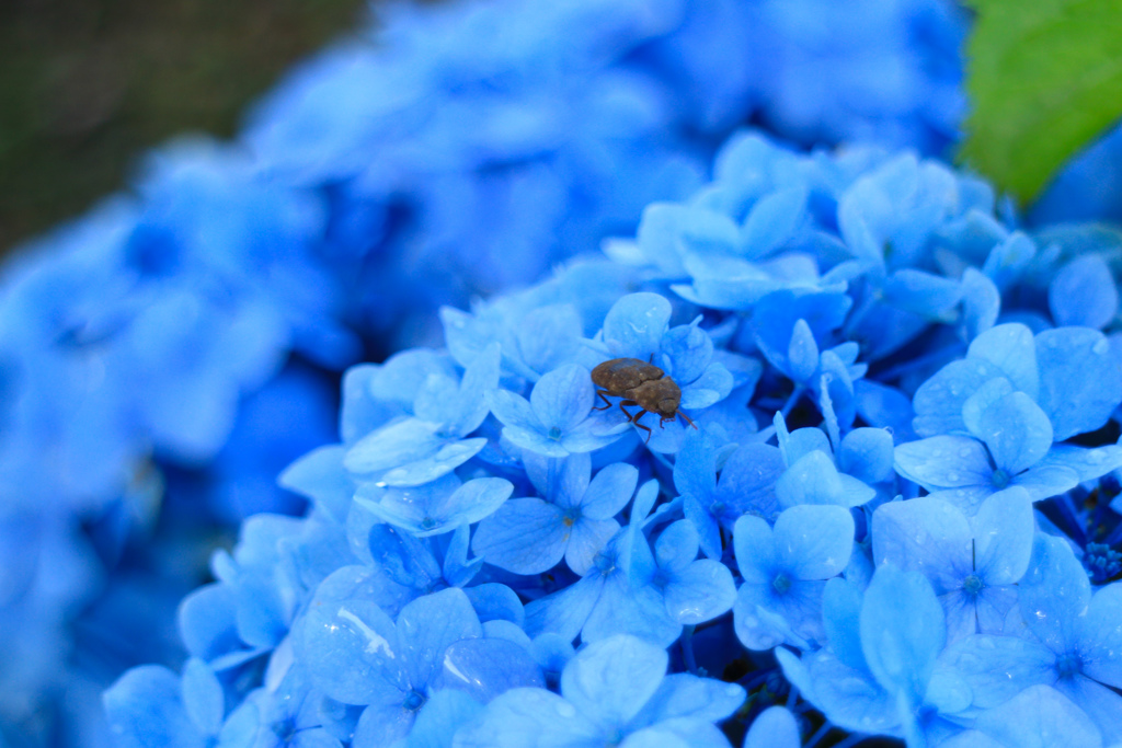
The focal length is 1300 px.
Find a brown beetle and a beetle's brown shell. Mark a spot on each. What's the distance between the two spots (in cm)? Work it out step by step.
Brown beetle: at (639, 390), depth ≈ 18.2 cm
Beetle's brown shell: at (625, 375), depth ≈ 18.8 cm
Difference across the image ≈ 0.3 cm
Depth difference = 18.8 − 18.2 = 0.6 cm
Straight-line distance = √(difference across the image² + depth difference²) = √(0.3² + 0.6²) = 0.7 cm
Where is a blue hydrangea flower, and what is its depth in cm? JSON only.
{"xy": [557, 516], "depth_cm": 18.5}
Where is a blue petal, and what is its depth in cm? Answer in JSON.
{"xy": [902, 632], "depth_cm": 16.3}
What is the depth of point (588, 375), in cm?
18.9
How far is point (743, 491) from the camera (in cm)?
18.2
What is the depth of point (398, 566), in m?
0.186
